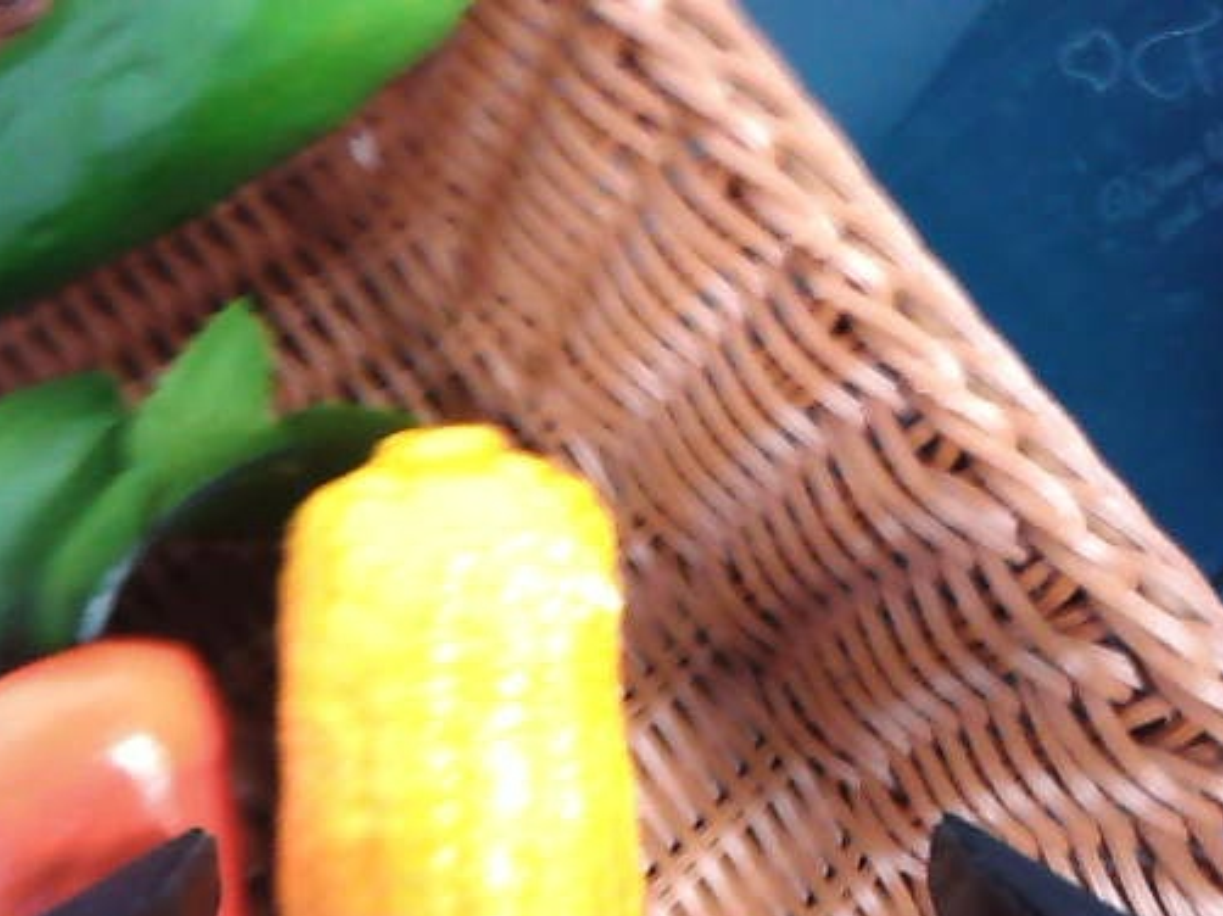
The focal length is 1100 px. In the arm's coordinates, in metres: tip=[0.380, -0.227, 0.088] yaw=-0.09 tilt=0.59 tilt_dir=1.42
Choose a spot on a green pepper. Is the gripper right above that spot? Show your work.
Green pepper: pixel (74, 147)
Going straight down, the gripper lands at: (584, 851)
Offset right in the image ≈ -0.068 m
Offset up in the image ≈ 0.092 m
Image right, in the arm's axes = (cos(yaw), sin(yaw)) = (cos(-0.09), sin(-0.09)) = (0.996, -0.090)
Image up, in the arm's axes = (-sin(yaw), cos(yaw)) = (0.090, 0.996)
Move = offset right × image right + offset up × image up = -0.068 × (0.996, -0.090) + 0.092 × (0.090, 0.996) = (-0.059, 0.098) m
Target = tip + move = (0.380, -0.227) + (-0.059, 0.098) = (0.321, -0.129) m
Length of the move = √((-0.059)² + 0.098²) = 0.114 m
Lined up (within 0.02 m)? 0.114 ≥ 0.02, so no
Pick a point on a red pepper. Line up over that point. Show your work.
Red pepper: pixel (98, 829)
Going straight down, the gripper lands at: (584, 851)
Offset right in the image ≈ -0.056 m
Offset up in the image ≈ 0.003 m
Image right, in the arm's axes = (cos(yaw), sin(yaw)) = (cos(-0.09), sin(-0.09)) = (0.996, -0.090)
Image up, in the arm's axes = (-sin(yaw), cos(yaw)) = (0.090, 0.996)
Move = offset right × image right + offset up × image up = -0.056 × (0.996, -0.090) + 0.003 × (0.090, 0.996) = (-0.056, 0.008) m
Target = tip + move = (0.380, -0.227) + (-0.056, 0.008) = (0.324, -0.219) m
Length of the move = √((-0.056)² + 0.008²) = 0.057 m
Lined up before moving (within 0.02 m)? 0.057 ≥ 0.02, so no
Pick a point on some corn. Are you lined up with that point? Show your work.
Corn: pixel (461, 829)
Going straight down, the gripper lands at: (584, 851)
Offset right in the image ≈ -0.013 m
Offset up in the image ≈ 0.003 m
Image right, in the arm's axes = (cos(yaw), sin(yaw)) = (cos(-0.09), sin(-0.09)) = (0.996, -0.090)
Image up, in the arm's axes = (-sin(yaw), cos(yaw)) = (0.090, 0.996)
Move = offset right × image right + offset up × image up = -0.013 × (0.996, -0.090) + 0.003 × (0.090, 0.996) = (-0.013, 0.004) m
Target = tip + move = (0.380, -0.227) + (-0.013, 0.004) = (0.367, -0.223) m
Length of the move = √((-0.013)² + 0.004²) = 0.014 m
Lined up (within 0.02 m)? 0.014 < 0.02, so yes
